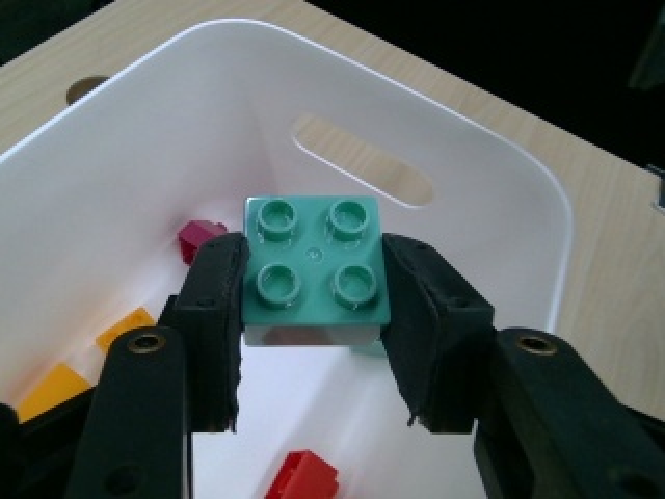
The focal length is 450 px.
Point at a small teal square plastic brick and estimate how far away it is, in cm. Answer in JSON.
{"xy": [314, 285], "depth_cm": 9.0}
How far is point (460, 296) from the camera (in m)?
0.067
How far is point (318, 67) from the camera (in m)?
0.211
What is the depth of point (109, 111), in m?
0.185
